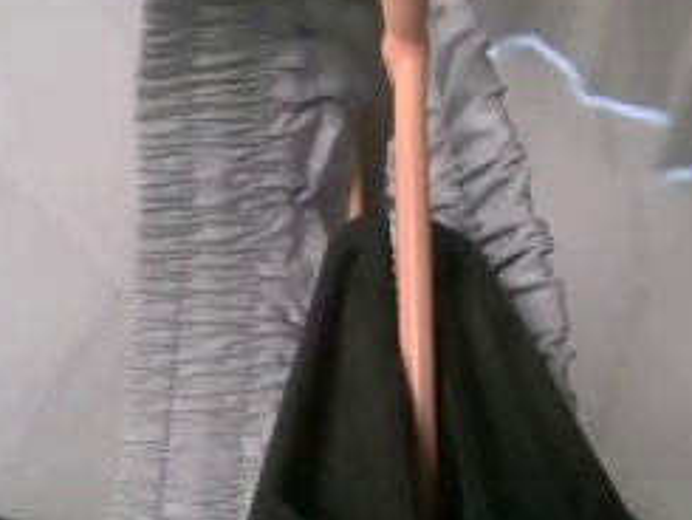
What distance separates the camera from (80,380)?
4.290 ft

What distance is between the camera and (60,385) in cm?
130.3

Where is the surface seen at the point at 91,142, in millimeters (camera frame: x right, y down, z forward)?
(-437, -201, 1553)

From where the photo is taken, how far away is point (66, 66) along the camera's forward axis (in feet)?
5.44

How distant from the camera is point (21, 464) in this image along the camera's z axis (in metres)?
1.24

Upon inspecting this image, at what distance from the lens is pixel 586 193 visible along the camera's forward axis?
1429 millimetres

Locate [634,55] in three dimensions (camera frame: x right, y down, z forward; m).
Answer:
(0.441, -0.315, 1.415)

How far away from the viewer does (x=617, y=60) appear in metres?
1.44

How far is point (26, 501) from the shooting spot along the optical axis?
3.974ft

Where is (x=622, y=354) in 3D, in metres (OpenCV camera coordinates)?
(0.385, 0.133, 1.283)

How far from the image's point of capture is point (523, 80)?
1.55m

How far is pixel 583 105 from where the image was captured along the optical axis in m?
1.52
